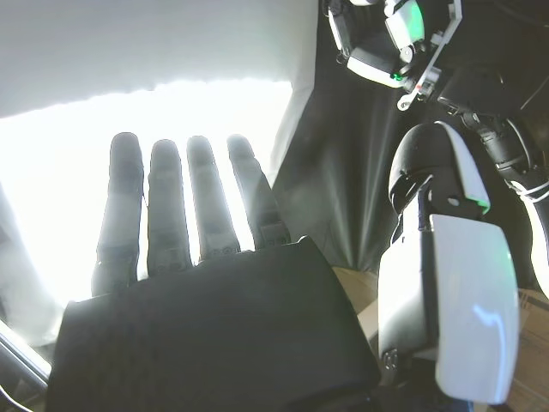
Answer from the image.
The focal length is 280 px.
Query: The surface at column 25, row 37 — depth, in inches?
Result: 12 in
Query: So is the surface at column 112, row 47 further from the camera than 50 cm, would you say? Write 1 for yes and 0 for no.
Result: 0
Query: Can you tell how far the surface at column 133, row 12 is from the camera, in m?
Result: 0.36 m
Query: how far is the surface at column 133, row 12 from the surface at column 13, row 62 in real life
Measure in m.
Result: 0.16 m
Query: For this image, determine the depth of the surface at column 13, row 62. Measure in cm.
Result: 30 cm
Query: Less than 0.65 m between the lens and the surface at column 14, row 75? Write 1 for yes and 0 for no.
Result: 1
